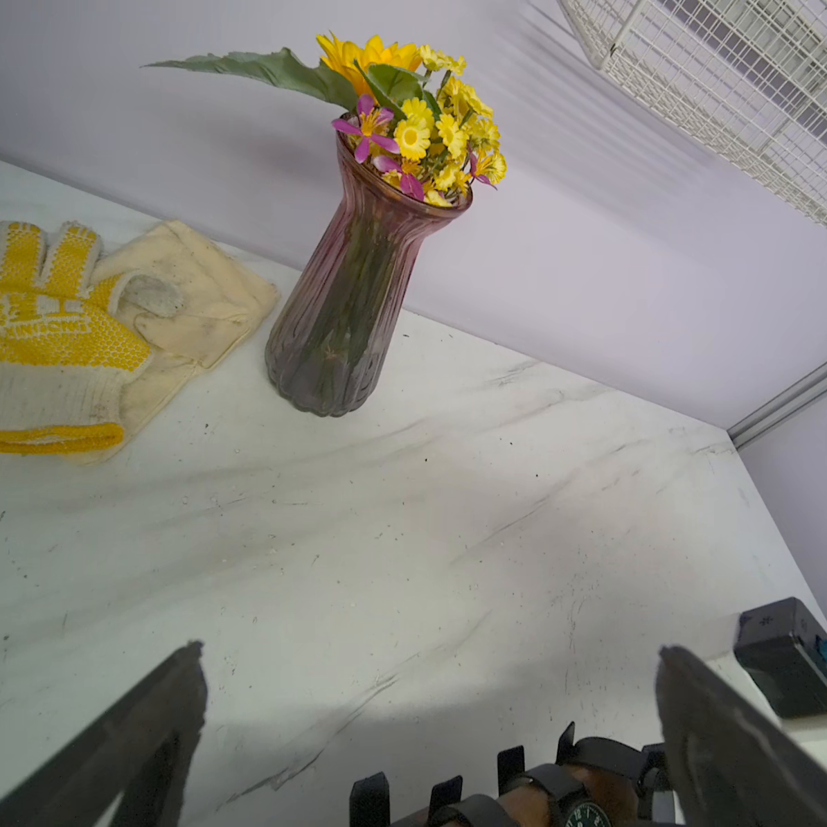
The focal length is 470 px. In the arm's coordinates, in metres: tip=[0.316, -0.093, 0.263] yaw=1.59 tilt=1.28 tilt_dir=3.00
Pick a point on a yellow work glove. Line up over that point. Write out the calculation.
Yellow work glove: pixel (30, 323)
Going straight down, the gripper lands at: (227, 812)
Offset right in the image ≈ -0.208 m
Offset up in the image ≈ 0.233 m
Image right, in the arm's axes = (cos(yaw), sin(yaw)) = (cos(1.59), sin(1.59)) = (-0.019, 1.000)
Image up, in the arm's axes = (-sin(yaw), cos(yaw)) = (-1.000, -0.019)
Move = offset right · image right + offset up · image up = -0.208 · (-0.019, 1.000) + 0.233 · (-1.000, -0.019) = (-0.229, -0.212) m
New position = tip + move = (0.316, -0.093) + (-0.229, -0.212) = (0.087, -0.305) m
Distance to move = √((-0.229)² + (-0.212)²) = 0.312 m
Lined up before moving (within 0.02 m)? 0.312 ≥ 0.02, so no
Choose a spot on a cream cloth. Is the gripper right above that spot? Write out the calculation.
Cream cloth: pixel (200, 303)
Going straight down, the gripper lands at: (227, 812)
Offset right in the image ≈ -0.128 m
Offset up in the image ≈ 0.332 m
Image right, in the arm's axes = (cos(yaw), sin(yaw)) = (cos(1.59), sin(1.59)) = (-0.019, 1.000)
Image up, in the arm's axes = (-sin(yaw), cos(yaw)) = (-1.000, -0.019)
Move = offset right · image right + offset up · image up = -0.128 · (-0.019, 1.000) + 0.332 · (-1.000, -0.019) = (-0.330, -0.134) m
New position = tip + move = (0.316, -0.093) + (-0.330, -0.134) = (-0.014, -0.227) m
Distance to move = √((-0.330)² + (-0.134)²) = 0.356 m
Lined up (within 0.02 m)? 0.356 ≥ 0.02, so no
